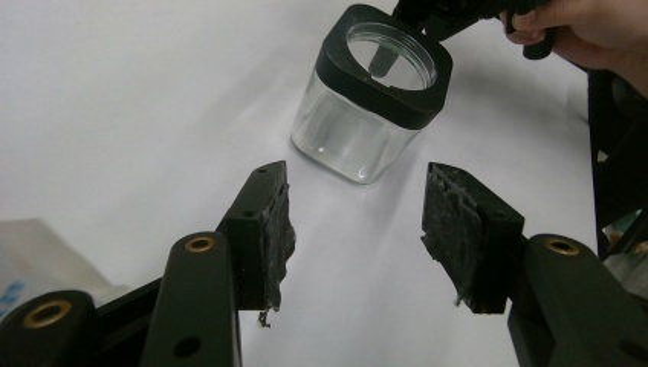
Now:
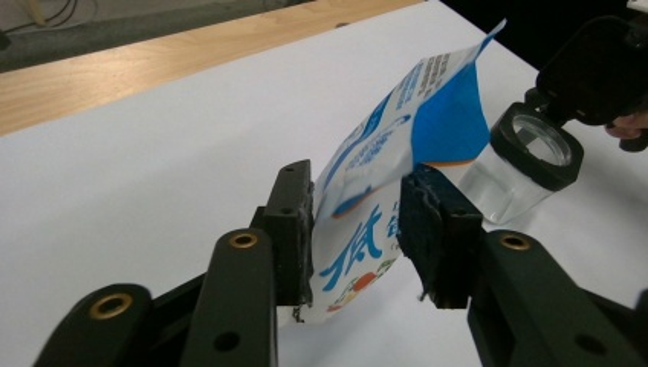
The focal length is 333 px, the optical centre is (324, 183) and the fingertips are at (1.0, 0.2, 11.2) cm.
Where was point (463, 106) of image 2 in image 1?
out of view
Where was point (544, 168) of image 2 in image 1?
[398, 100]
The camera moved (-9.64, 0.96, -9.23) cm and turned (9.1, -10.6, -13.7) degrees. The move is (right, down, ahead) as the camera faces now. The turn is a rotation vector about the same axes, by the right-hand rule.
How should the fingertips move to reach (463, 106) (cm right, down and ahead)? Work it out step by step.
Match in image 1: out of view, so can't triangulate
Depth ≈ 10.1 cm
Right of the camera = (x − centre x) × depth ÷ focal length = (463 − 324) × 10.1 ÷ 333 = 4.2 cm
Down from the camera = (y − centre y) × depth ÷ focal length = (106 − 183) × 10.1 ÷ 333 = -2.3 cm
From the fingertips = (right, down, depth) − fingertips = (4.2, -2.3, 10.1) − (1.0, 0.2, 11.2) = (3.2, -2.5, -1.1) cm
Would closing now pinch that exact spot? no
